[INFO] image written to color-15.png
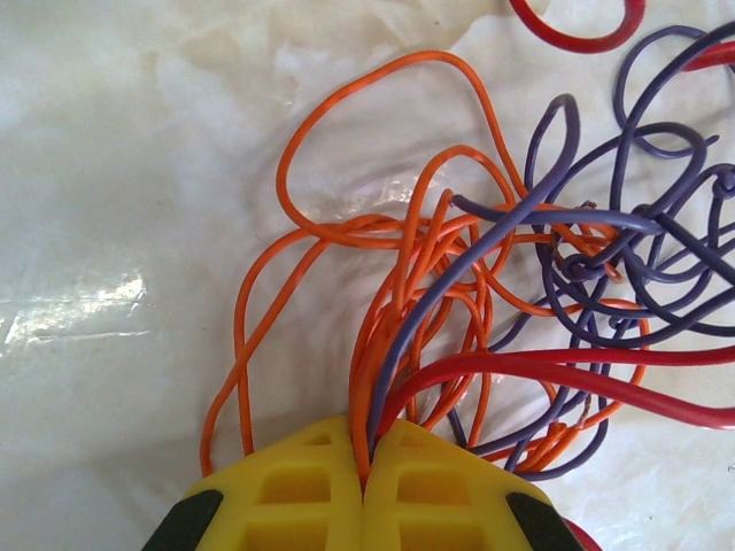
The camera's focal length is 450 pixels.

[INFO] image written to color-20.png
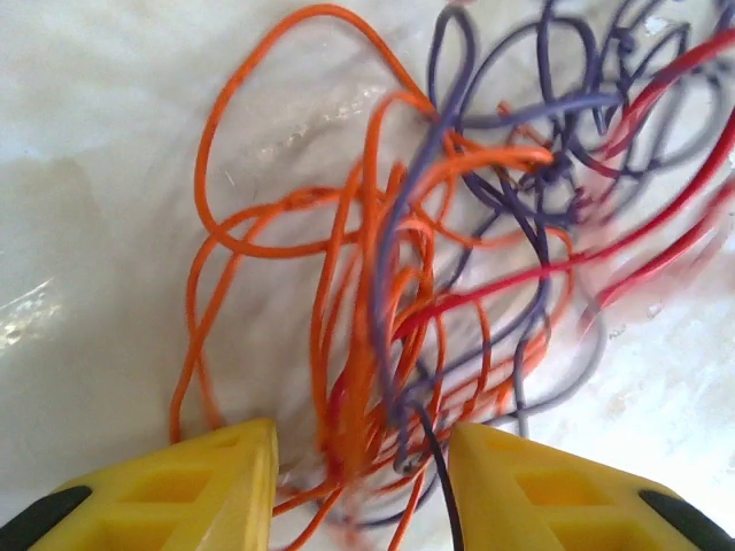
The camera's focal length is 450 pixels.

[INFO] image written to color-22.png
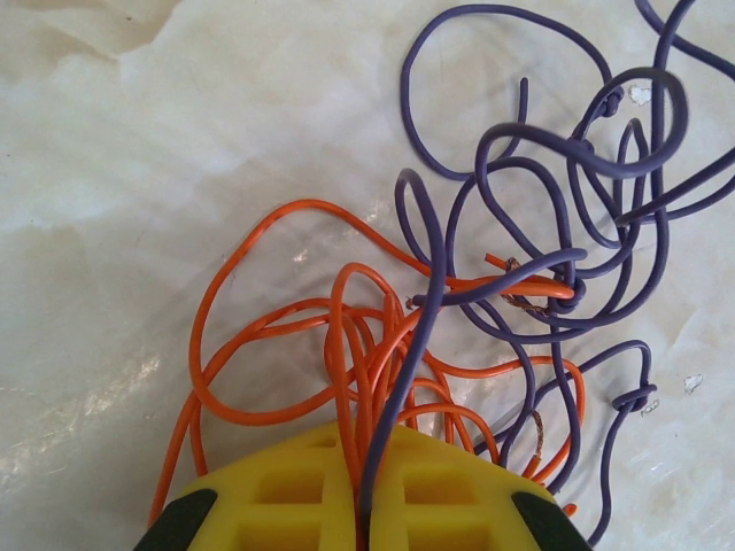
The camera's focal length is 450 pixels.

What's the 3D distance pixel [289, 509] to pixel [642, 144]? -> In the real scene, pixel [289, 509] and pixel [642, 144] are separated by 12.4 centimetres, point to point.
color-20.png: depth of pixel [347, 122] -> Pixel [347, 122] is at a depth of 9.2 centimetres.
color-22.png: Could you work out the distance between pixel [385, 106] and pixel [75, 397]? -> The 3D distance between pixel [385, 106] and pixel [75, 397] comes to 8.6 centimetres.
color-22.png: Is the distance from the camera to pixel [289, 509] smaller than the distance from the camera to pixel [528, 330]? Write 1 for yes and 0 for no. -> 1
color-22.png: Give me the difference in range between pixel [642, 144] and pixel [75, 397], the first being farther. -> From the viewpoint, pixel [642, 144] is farther than pixel [75, 397] by approximately 3.8 centimetres.
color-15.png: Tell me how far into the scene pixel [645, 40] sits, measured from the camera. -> The camera is separated from pixel [645, 40] by 11.2 centimetres.
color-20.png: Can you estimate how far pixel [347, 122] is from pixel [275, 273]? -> A string stretched from pixel [275, 273] to pixel [347, 122] would measure 3.4 centimetres.
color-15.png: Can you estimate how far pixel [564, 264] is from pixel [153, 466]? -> From pixel [153, 466] to pixel [564, 264] it is 9.5 centimetres.
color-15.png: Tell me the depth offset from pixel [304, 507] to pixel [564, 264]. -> Along the optical axis, pixel [564, 264] is offset behind pixel [304, 507] by 4.1 centimetres.
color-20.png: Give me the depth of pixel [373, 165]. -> Measured from the camera, pixel [373, 165] is 9.2 centimetres away.
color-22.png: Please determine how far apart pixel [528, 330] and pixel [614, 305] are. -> The vector from pixel [528, 330] to pixel [614, 305] has a length of 2.5 centimetres.
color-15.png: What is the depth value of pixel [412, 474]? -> Pixel [412, 474] is at a depth of 7.2 centimetres.
